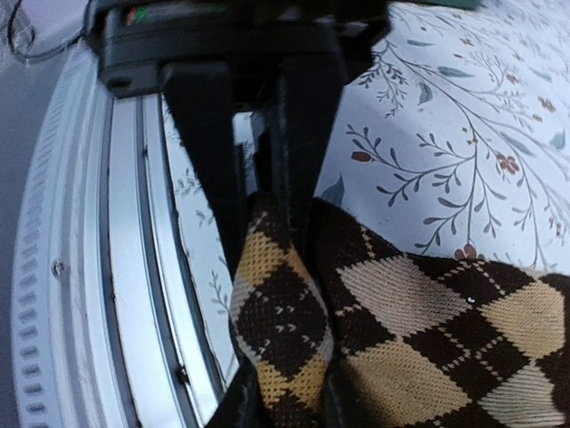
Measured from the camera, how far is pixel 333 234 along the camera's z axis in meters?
0.11

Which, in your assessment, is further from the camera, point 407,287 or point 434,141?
point 434,141

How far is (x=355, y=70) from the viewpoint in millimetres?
111

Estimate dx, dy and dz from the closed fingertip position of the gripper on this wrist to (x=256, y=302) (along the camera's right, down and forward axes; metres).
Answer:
(-0.009, -0.028, -0.014)

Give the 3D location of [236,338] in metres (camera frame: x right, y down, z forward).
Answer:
(-0.014, 0.037, 0.082)

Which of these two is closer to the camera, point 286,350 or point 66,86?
point 286,350

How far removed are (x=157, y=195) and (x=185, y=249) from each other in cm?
4.0

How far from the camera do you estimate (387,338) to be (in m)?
0.09

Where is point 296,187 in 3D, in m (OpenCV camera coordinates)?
(0.003, -0.007, 0.090)

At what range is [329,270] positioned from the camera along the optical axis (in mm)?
103

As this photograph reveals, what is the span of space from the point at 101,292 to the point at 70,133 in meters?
0.15

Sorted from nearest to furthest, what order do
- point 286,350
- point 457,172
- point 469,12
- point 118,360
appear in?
point 286,350 → point 118,360 → point 457,172 → point 469,12

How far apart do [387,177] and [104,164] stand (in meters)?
0.18

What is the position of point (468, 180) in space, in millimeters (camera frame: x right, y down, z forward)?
(97, -17, 141)

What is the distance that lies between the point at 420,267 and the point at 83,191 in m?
0.20

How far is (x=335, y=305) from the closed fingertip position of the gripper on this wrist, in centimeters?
2.6

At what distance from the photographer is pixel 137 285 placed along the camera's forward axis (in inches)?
5.23

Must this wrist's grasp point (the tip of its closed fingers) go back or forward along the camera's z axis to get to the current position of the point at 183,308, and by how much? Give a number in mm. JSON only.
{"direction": "forward", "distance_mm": 32}

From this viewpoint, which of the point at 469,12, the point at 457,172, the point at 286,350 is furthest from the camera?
the point at 469,12

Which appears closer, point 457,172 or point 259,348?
point 259,348

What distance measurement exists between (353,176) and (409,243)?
4.5cm

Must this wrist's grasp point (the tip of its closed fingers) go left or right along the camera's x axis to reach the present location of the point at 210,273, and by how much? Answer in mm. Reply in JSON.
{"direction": "left", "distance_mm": 36}

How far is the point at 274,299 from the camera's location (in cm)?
7.9

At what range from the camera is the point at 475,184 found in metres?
0.14

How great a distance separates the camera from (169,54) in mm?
67

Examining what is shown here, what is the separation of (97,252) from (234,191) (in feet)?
0.36

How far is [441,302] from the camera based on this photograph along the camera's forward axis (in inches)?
3.94
